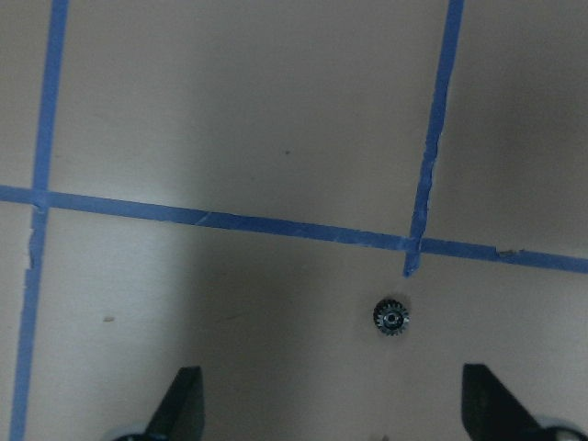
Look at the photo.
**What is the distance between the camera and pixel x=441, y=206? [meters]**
The depth is 0.282 meters.

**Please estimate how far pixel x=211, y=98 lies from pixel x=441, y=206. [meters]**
I'd say 0.164 meters.

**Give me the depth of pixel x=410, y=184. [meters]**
0.280 meters.

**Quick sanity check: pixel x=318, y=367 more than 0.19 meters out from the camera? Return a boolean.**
True

